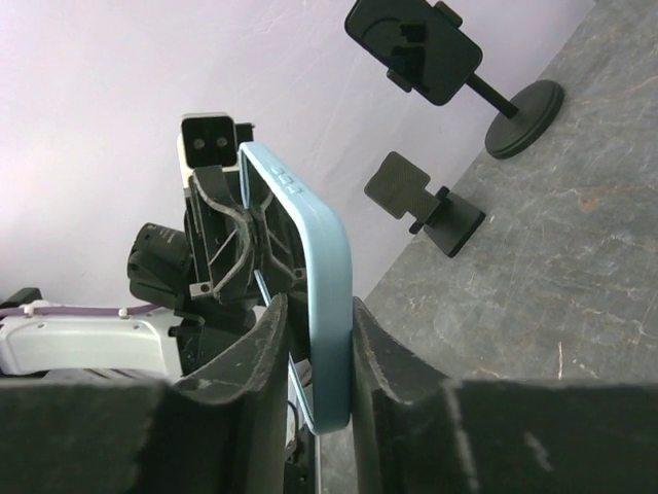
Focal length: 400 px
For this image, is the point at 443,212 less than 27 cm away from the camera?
No.
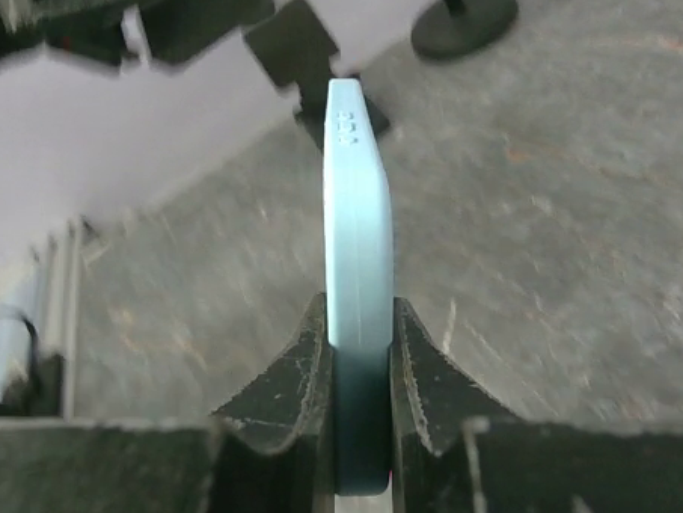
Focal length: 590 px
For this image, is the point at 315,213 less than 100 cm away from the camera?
Yes.
